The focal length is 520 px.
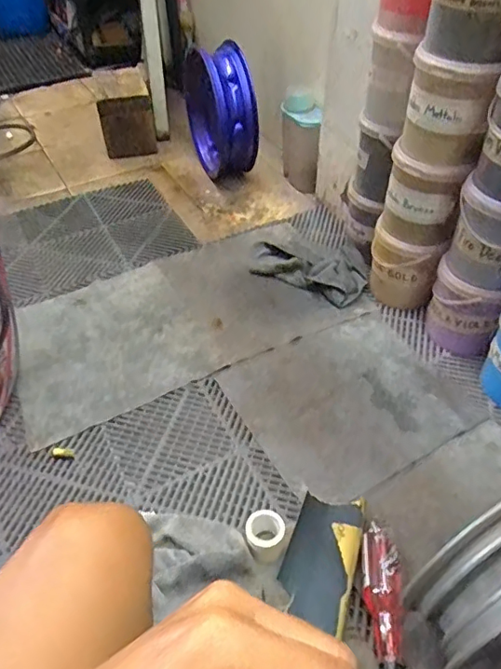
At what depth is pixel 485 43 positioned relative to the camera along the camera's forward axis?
0.775 meters

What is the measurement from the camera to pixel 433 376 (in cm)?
102.5

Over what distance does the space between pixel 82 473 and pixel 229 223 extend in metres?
0.797

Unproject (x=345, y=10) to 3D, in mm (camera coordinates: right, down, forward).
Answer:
(204, -690, 1115)

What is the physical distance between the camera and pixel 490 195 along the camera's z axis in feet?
2.819

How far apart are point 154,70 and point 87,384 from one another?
1.117m

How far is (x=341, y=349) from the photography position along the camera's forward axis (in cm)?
107.2

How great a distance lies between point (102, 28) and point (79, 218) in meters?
1.346

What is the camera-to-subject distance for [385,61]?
0.990 meters

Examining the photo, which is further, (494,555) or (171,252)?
(171,252)

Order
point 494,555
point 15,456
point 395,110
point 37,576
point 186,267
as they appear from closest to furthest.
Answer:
point 37,576 < point 494,555 < point 15,456 < point 395,110 < point 186,267

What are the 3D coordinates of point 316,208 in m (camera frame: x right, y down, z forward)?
(0.183, -0.352, 1.459)

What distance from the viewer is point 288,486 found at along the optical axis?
2.810 ft

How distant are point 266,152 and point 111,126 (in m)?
0.480

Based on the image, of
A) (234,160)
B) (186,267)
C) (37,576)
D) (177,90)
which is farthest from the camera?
(177,90)

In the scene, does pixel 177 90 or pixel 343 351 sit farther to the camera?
pixel 177 90

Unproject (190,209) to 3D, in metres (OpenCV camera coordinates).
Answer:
(-0.169, -0.353, 1.474)

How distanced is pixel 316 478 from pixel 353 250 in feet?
2.009

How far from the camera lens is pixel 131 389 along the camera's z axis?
989mm

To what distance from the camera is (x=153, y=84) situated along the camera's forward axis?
5.497 ft

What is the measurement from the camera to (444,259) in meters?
1.012

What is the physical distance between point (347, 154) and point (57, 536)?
114.3 centimetres

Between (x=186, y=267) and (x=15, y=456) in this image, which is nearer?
(x=15, y=456)
